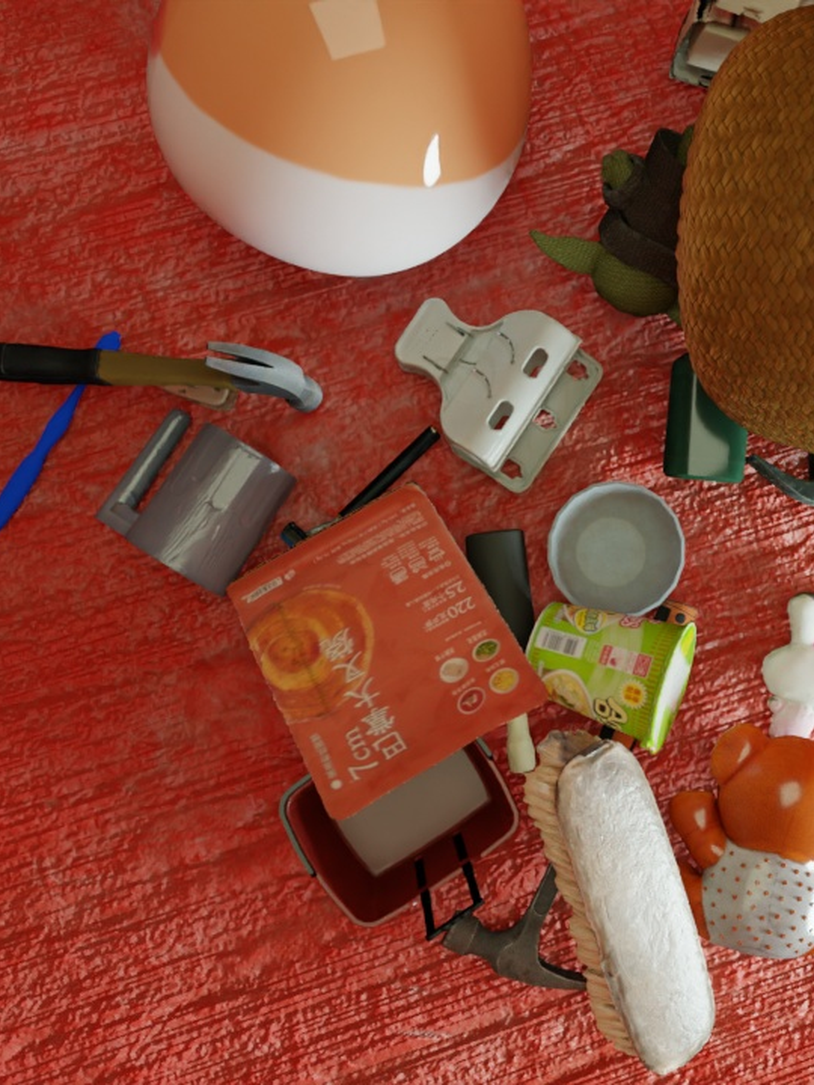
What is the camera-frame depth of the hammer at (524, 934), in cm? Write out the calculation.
Edges: (666, 602), (550, 989)
True size across the line of sight ≈ 31.2 cm
Size in the image = √((666 - 550)² + (989 - 602)²) = 404 px
Focal length ≈ 1380 px
Distance from the camera = focal length × true size / size in the image = 1380 × 31.2 / 404 = 106.6 cm
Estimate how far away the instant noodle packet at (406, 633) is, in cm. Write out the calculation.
Edges: (309, 536), (441, 760)
True size across the line of sight ≈ 18.1 cm
Size in the image = √((441 - 309)² + (760 - 536)²) = 260 px
Distance from the camera = focal length × true size / size in the image = 1380 × 18.1 / 260 = 96.1 cm
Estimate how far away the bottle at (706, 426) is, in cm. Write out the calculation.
Edges: (685, 354), (675, 478)
True size across the line of sight ≈ 9.6 cm
Size in the image = √((685 - 675)² + (478 - 354)²) = 124 px
Distance from the camera = focal length × true size / size in the image = 1380 × 9.6 / 124 = 106.8 cm
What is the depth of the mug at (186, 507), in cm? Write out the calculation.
Edges: (134, 460), (260, 541)
True size across the line of sight ≈ 11.1 cm
Size in the image = √((260 - 134)² + (541 - 460)²) = 150 px
Distance from the camera = focal length × true size / size in the image = 1380 × 11.1 / 150 = 102.1 cm
